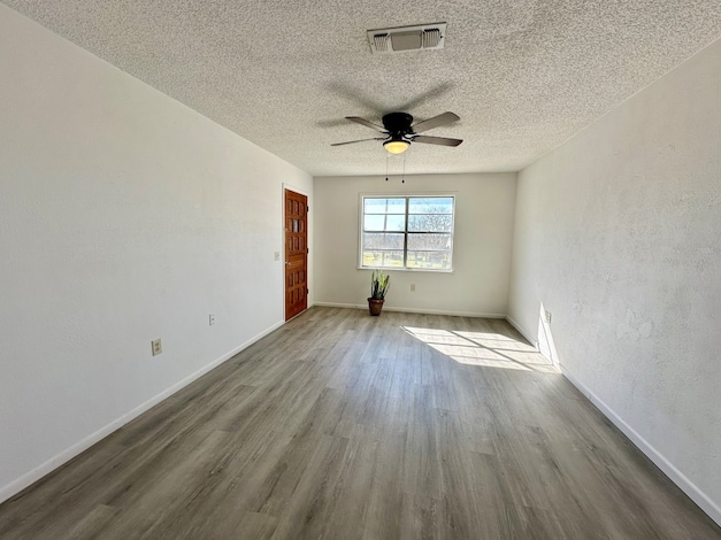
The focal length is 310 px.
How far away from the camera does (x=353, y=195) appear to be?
17.7 ft

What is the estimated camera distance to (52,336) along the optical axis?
1.66 metres

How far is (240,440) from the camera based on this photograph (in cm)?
197

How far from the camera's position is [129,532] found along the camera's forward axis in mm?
1351

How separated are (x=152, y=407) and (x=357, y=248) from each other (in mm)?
3786

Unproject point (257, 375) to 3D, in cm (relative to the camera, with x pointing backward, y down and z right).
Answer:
(-288, 97, -96)

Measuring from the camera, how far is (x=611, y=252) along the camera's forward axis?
2369 mm

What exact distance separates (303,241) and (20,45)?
380cm

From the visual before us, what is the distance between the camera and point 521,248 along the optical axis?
4500mm

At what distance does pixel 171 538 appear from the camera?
4.36 ft

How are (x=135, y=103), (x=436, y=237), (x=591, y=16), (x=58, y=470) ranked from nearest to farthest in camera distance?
1. (x=591, y=16)
2. (x=58, y=470)
3. (x=135, y=103)
4. (x=436, y=237)

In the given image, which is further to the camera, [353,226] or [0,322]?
[353,226]

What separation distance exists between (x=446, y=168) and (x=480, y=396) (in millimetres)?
3304

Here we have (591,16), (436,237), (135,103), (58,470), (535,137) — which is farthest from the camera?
(436,237)

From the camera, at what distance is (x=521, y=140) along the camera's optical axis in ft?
10.7

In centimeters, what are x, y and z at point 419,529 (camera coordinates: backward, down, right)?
(-140, 116, 26)

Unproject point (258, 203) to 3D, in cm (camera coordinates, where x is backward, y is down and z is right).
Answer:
(-369, -79, -122)

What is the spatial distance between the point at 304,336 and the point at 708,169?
373 centimetres

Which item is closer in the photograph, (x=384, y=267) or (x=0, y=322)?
(x=0, y=322)

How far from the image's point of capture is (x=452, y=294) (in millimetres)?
5256

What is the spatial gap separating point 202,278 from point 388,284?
3.23m

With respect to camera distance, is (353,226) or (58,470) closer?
(58,470)

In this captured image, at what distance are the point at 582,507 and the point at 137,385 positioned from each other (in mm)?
2770
